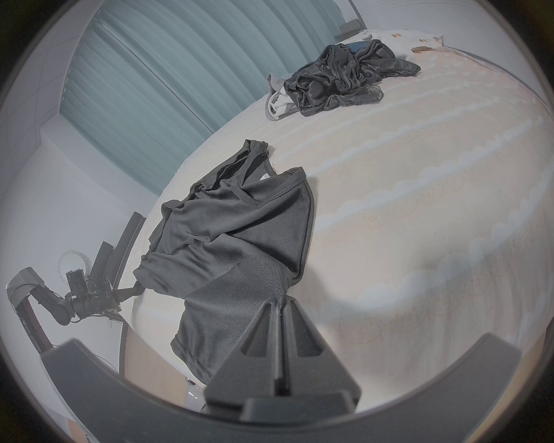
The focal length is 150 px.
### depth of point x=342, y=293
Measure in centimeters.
9.8

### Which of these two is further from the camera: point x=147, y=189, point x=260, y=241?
point x=147, y=189

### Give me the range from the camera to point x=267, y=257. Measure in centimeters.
12.8

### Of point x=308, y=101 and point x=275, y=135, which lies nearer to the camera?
point x=308, y=101

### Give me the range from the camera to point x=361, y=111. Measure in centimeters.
19.5

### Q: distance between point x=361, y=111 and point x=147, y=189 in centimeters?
306.4

